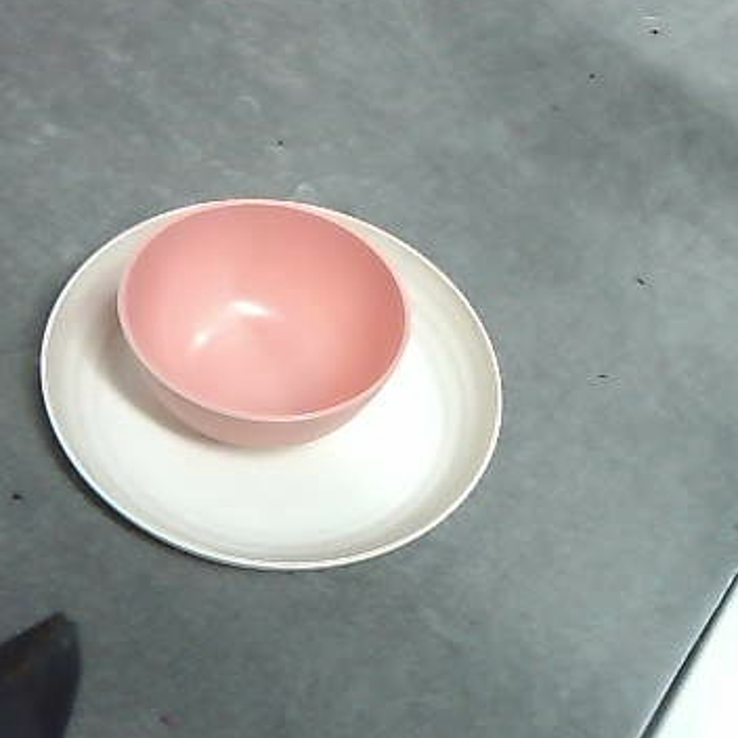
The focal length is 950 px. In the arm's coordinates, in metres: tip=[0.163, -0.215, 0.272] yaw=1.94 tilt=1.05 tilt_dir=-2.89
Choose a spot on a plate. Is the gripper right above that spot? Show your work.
Plate: at (275, 504)
Spot straight below the gripper: below the picture
Gap right in the picture ≈ -0.023 m
Gap up in the picture ≈ 0.170 m
Picture right, in the arm's axes = (cos(yaw), sin(yaw)) = (cos(1.94), sin(1.94)) = (-0.361, 0.933)
Picture up, in the arm's axes = (-sin(yaw), cos(yaw)) = (-0.933, -0.361)
Move = gap right × picture right + gap up × picture up = -0.023 × (-0.361, 0.933) + 0.170 × (-0.933, -0.361) = (-0.150, -0.083) m
Target = tip + move = (0.163, -0.215) + (-0.150, -0.083) = (0.013, -0.298) m
Distance to move = √((-0.150)² + (-0.083)²) = 0.171 m
Lined up (within 0.02 m)? 0.171 ≥ 0.02, so no
